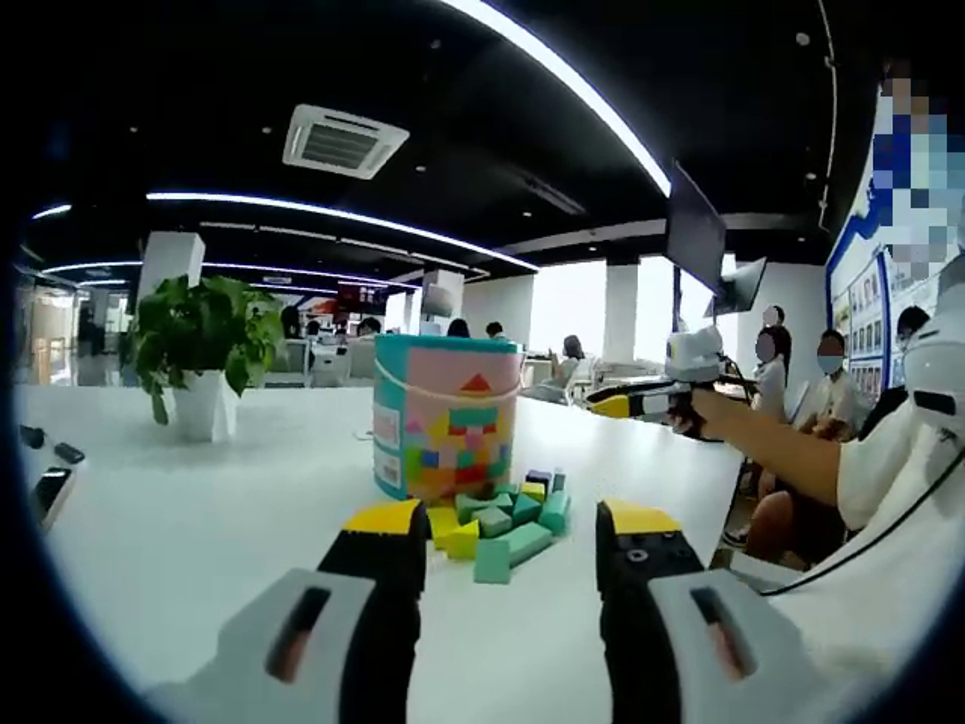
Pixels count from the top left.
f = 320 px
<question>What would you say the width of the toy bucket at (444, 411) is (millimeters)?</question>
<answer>170 mm.</answer>
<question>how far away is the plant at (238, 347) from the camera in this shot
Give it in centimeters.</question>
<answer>38.4 cm.</answer>
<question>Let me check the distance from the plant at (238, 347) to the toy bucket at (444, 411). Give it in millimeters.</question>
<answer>377 mm.</answer>
